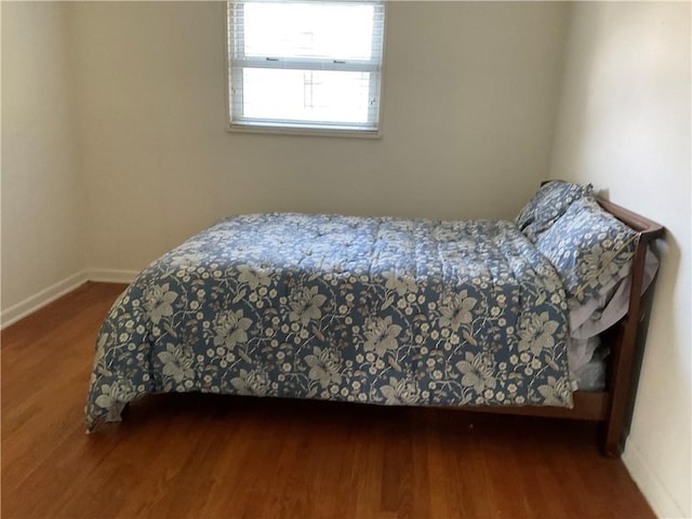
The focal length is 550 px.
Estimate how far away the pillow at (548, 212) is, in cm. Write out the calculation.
Edge pixels: (526, 236), (590, 184)
Actual size ≈ 39.0 cm
Apparent size = sqrt((590 - 526)^2 + (236 - 184)^2) = 82 px
Distance from the camera = focal length * actual size / apparent size = 550 * 39.0 / 82 = 261.6 cm
